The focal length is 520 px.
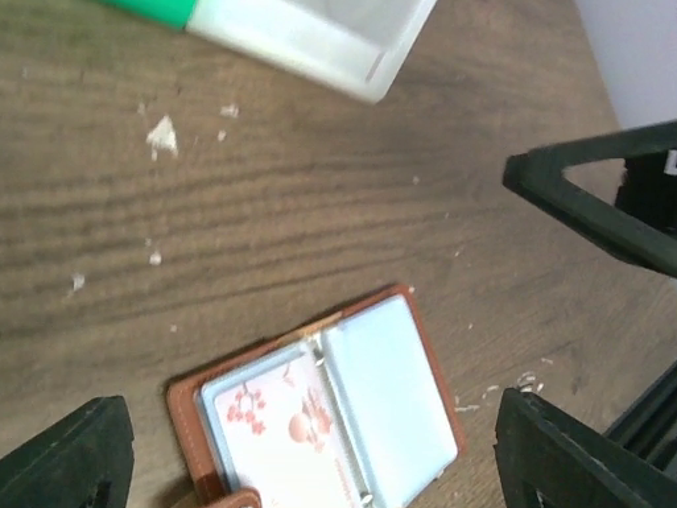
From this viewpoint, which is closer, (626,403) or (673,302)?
(626,403)

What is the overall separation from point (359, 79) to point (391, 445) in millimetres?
191

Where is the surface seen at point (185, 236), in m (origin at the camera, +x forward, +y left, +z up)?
(0.228, 0.068, 0.008)

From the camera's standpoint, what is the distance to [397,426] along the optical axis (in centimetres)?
26.9

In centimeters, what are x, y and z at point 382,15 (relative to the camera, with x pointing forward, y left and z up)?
(28.8, -2.4, 13.5)

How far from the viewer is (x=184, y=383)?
20.8 cm

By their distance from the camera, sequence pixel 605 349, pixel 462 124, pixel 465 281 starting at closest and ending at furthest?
1. pixel 465 281
2. pixel 462 124
3. pixel 605 349

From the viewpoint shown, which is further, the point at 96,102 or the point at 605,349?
the point at 605,349

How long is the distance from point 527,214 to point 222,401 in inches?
12.68

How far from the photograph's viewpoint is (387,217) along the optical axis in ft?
1.053

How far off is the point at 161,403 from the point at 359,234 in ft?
0.480

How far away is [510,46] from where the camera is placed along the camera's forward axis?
0.502m

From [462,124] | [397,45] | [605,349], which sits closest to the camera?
[397,45]

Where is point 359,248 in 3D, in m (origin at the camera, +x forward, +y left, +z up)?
(0.299, -0.012, 0.003)

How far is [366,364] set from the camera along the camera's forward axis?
0.265m

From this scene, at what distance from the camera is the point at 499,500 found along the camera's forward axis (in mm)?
327

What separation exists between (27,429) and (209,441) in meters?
0.066

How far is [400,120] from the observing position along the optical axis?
0.355 metres

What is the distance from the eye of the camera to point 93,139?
210 mm

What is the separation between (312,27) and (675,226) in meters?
0.179

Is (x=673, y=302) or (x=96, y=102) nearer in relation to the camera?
(x=96, y=102)

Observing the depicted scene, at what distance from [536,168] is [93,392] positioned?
0.192 meters

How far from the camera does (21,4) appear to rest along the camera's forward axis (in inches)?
7.97
